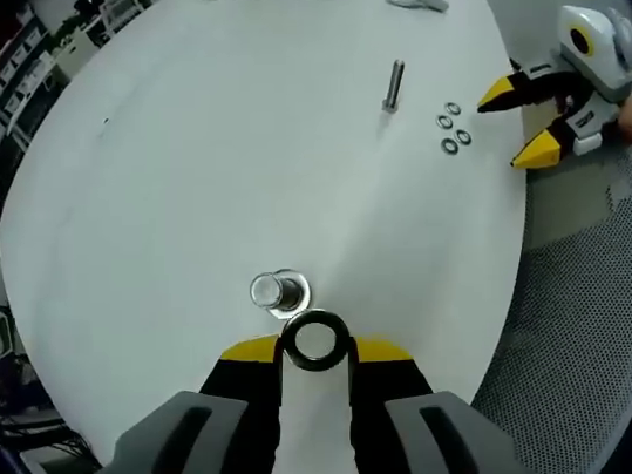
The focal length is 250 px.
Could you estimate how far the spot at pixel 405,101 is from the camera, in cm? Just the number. 23.0
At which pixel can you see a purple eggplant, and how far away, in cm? not visible
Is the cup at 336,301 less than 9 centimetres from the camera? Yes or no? cup not visible
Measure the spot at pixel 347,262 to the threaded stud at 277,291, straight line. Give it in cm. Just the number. 8.3
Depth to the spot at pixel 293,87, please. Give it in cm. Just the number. 24.4
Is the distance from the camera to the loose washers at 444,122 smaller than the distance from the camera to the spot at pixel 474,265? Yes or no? no
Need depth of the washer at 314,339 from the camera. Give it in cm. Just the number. 17.9
